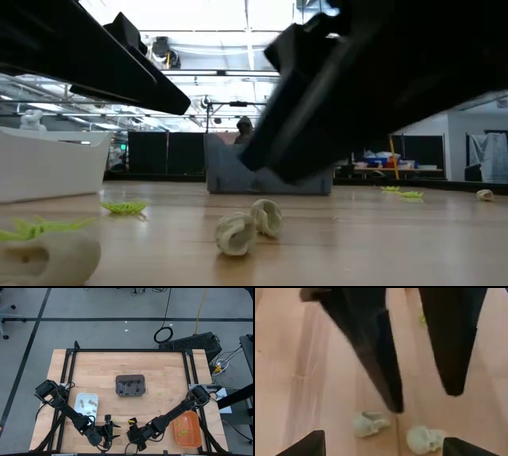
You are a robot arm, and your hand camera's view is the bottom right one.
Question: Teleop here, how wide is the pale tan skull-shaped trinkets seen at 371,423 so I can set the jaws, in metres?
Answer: About 0.02 metres across.

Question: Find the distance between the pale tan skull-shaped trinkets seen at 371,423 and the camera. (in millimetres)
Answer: 193 millimetres, roughly.

